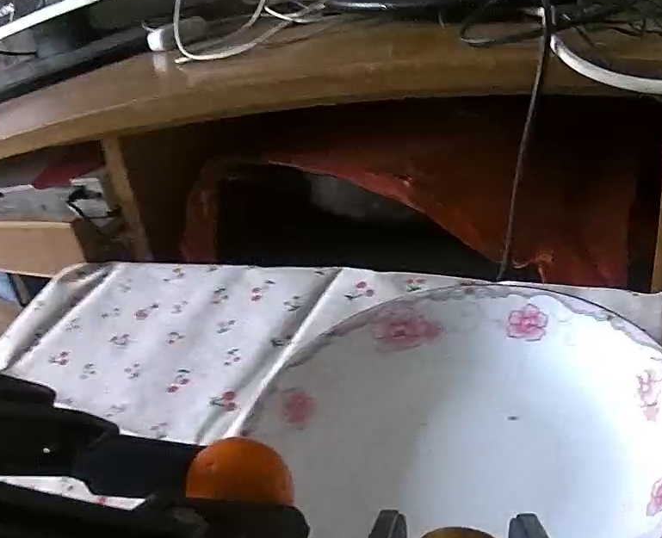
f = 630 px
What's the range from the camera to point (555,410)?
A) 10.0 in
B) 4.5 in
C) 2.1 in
A
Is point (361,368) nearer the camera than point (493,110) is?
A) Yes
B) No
A
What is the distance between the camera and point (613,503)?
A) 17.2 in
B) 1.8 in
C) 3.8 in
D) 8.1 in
D
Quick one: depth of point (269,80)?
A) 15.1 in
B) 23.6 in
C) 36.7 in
A
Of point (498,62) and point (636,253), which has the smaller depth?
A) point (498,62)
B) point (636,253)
A
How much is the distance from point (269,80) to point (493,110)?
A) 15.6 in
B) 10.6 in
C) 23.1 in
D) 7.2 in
D
